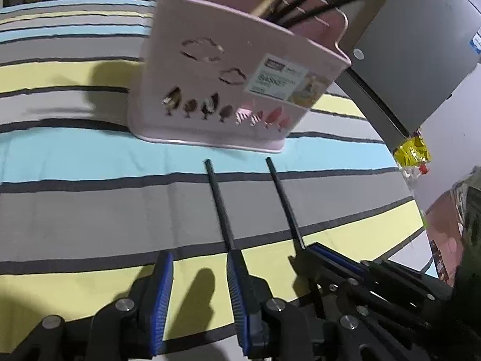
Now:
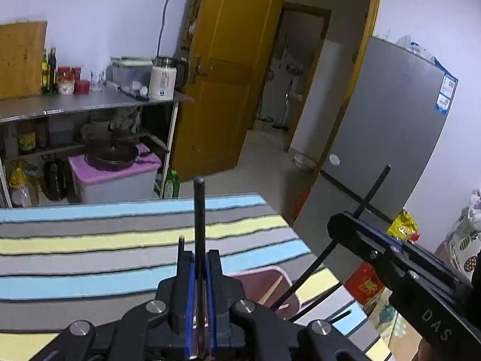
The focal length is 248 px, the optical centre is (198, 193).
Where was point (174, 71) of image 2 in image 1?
out of view
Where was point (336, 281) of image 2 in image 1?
[364, 117]
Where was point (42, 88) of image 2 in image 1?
out of view
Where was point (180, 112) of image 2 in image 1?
out of view
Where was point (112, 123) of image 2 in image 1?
out of view
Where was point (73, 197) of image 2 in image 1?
hidden
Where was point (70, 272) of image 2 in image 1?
[48, 26]
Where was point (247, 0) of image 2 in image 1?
out of view
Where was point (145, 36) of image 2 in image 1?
out of view
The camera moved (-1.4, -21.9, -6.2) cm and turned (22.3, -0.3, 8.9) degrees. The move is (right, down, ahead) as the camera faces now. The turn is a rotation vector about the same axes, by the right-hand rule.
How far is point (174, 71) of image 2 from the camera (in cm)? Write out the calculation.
Match in image 1: out of view, so can't triangulate
Estimated depth ≈ 120.8 cm
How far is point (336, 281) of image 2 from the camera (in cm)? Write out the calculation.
Match in image 1: (364, 117)
Lens distortion: too large to triangulate
Estimated depth ≈ 43.8 cm
